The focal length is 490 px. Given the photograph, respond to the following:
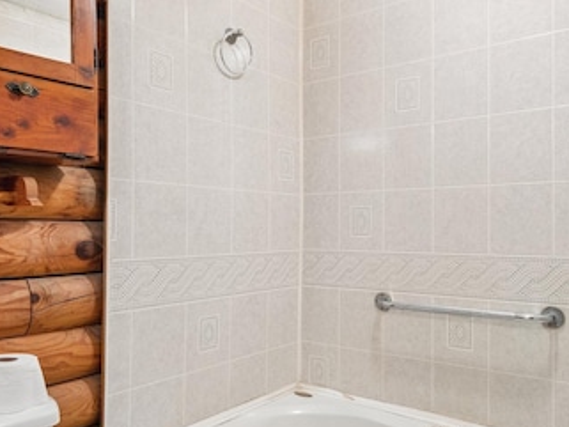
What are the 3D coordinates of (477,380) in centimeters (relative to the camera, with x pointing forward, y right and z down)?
(166, 69, 59)

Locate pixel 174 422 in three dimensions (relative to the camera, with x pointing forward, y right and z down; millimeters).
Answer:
(1701, -363, 712)

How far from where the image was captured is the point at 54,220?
1.46 meters

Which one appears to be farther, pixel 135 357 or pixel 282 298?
pixel 282 298

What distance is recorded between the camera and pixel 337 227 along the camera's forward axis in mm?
2064

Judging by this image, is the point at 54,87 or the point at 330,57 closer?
the point at 54,87

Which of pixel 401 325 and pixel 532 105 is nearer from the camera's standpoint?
pixel 532 105

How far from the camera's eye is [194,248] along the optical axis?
1.77 metres

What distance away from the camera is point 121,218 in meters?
1.57

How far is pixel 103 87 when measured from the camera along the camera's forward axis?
1.55 meters

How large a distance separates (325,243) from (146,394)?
2.97 feet

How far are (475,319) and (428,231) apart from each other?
0.36 metres

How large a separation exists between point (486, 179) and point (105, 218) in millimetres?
1254

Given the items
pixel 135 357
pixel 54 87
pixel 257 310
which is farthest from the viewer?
pixel 257 310

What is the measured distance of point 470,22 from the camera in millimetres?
1716

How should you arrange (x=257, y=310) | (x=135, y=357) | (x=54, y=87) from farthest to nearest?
(x=257, y=310) > (x=135, y=357) > (x=54, y=87)

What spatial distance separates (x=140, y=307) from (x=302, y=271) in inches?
30.8

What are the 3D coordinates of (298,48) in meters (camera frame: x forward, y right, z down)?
(2.20, 0.08, -0.73)

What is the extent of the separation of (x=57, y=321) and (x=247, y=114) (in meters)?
1.00

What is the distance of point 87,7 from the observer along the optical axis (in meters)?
1.41

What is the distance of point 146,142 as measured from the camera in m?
1.64

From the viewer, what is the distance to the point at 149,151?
5.39 feet

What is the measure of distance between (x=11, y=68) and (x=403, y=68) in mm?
1299
